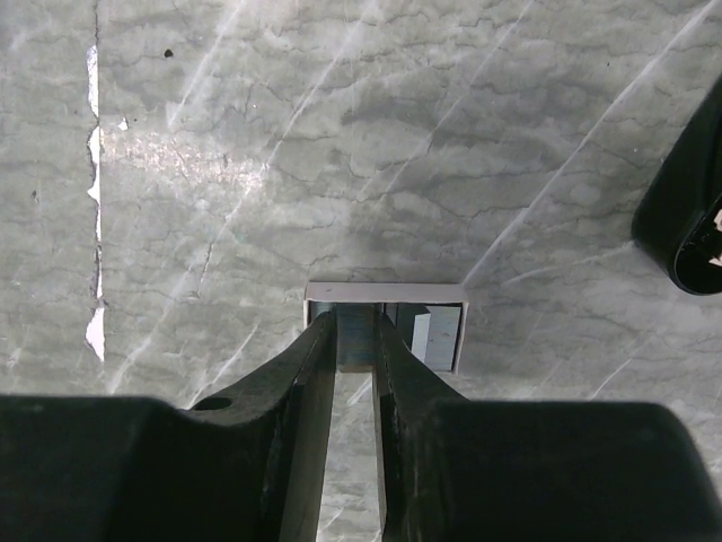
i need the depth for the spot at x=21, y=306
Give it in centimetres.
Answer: 15.7 cm
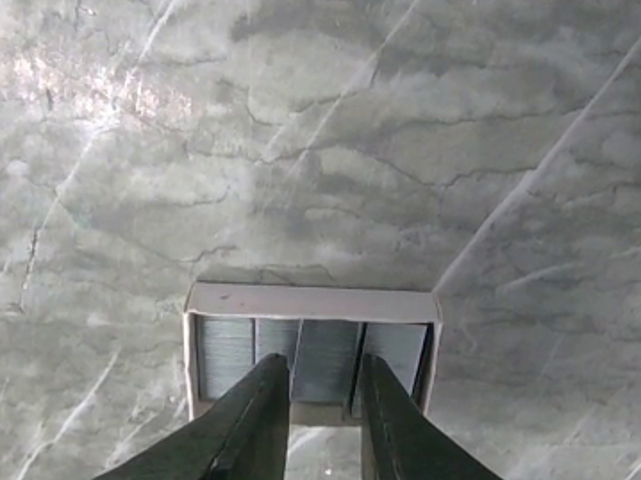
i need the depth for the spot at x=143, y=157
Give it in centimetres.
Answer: 14.4 cm
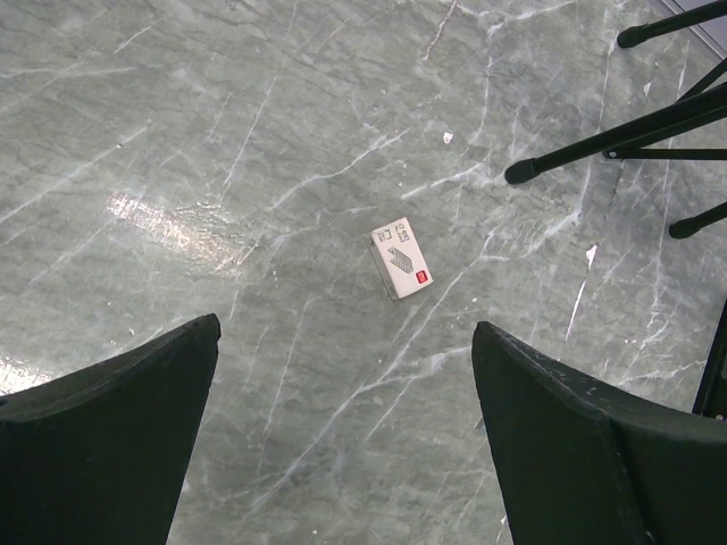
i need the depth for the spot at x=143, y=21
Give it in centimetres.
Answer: 29.2 cm
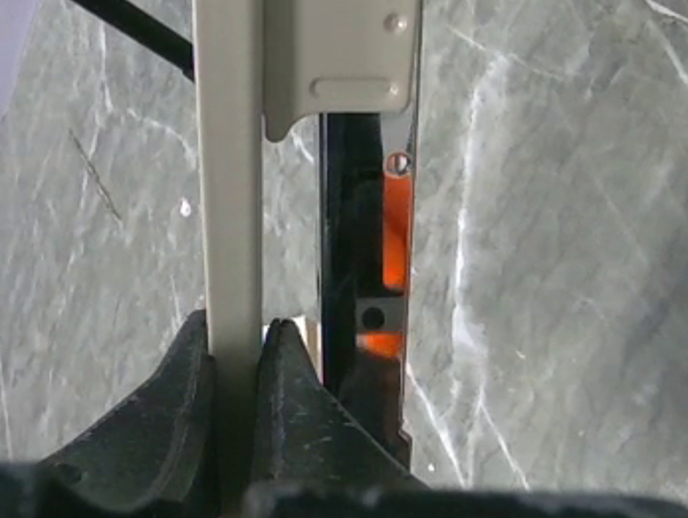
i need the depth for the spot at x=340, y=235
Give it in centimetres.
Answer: 13.1 cm
